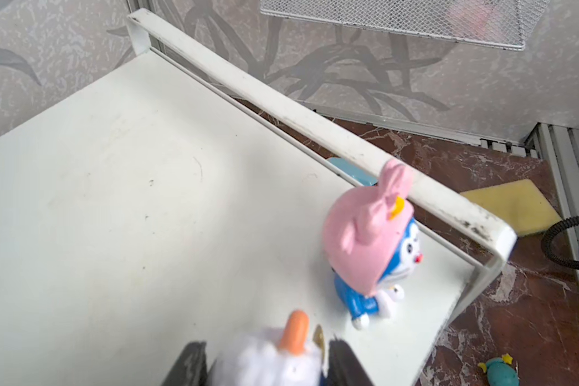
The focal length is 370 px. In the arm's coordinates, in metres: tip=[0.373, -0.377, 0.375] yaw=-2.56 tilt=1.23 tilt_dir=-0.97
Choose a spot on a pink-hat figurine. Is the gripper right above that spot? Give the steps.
Pink-hat figurine: at (371, 243)
Spot straight below the gripper: (264, 364)
Error right in the image: about 0.029 m
Error up in the image: about 0.023 m
Image right, in the arm's axes = (cos(yaw), sin(yaw)) = (cos(-2.56), sin(-2.56)) = (-0.836, -0.549)
Image up, in the arm's axes = (-sin(yaw), cos(yaw)) = (0.549, -0.836)
Move = error right * image right + error up * image up = 0.029 * (-0.836, -0.549) + 0.023 * (0.549, -0.836) = (-0.012, -0.035) m
Goal = tip + move = (0.373, -0.377) + (-0.012, -0.035) = (0.361, -0.412) m
Length of the move = sqrt((-0.012)^2 + (-0.035)^2) = 0.037 m
Lined up (within 0.02 m)? 0.037 >= 0.02, so no
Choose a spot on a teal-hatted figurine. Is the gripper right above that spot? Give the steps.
Teal-hatted figurine: at (504, 382)
Spot straight below the gripper: (264, 364)
Error right in the image: about 0.232 m
Error up in the image: about 0.071 m, ignoring height (the point only appears below the landing spot because of the viewpoint)
Image right, in the arm's axes = (cos(yaw), sin(yaw)) = (cos(-2.56), sin(-2.56)) = (-0.836, -0.549)
Image up, in the arm's axes = (-sin(yaw), cos(yaw)) = (0.549, -0.836)
Move = error right * image right + error up * image up = 0.232 * (-0.836, -0.549) + 0.071 * (0.549, -0.836) = (-0.155, -0.187) m
Goal = tip + move = (0.373, -0.377) + (-0.155, -0.187) = (0.218, -0.564) m
Length of the move = sqrt((-0.155)^2 + (-0.187)^2) = 0.243 m
Lined up (within 0.02 m)? 0.243 >= 0.02, so no
